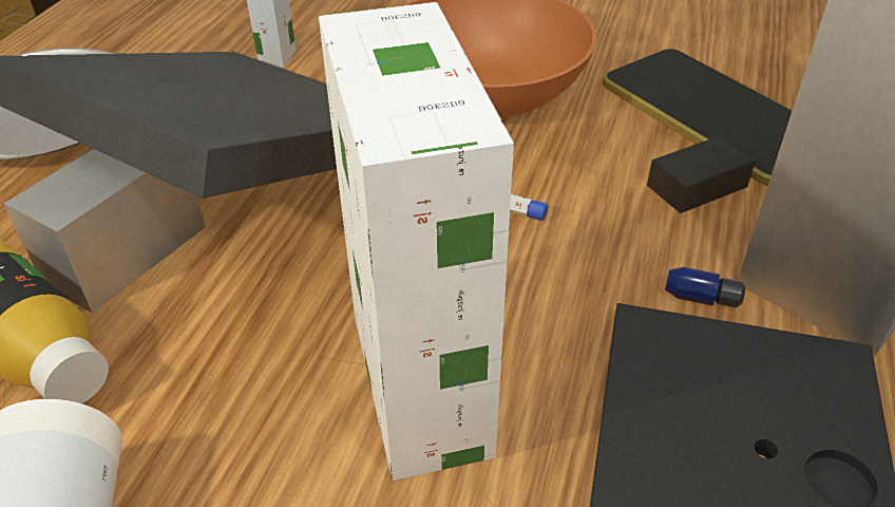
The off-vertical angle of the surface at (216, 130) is 66 degrees.
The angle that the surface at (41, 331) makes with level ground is 25 degrees.
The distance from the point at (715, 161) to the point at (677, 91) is 4.1 inches.
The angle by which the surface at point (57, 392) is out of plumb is 0 degrees.
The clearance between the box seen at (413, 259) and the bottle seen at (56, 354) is 4.6 inches.
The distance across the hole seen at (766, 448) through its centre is 0.4 inches.
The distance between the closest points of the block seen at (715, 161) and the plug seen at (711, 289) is 2.4 inches.
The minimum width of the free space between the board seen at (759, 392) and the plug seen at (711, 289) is 0.6 inches.
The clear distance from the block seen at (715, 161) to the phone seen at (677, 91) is 0.2 inches.
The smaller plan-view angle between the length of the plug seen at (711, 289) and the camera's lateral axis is 18 degrees.
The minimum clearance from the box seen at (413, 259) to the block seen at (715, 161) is 6.3 inches.
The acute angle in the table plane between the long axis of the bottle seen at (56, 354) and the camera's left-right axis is 43 degrees.
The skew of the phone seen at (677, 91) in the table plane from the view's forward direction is 35 degrees.
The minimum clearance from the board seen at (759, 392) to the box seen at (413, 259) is 1.7 inches.
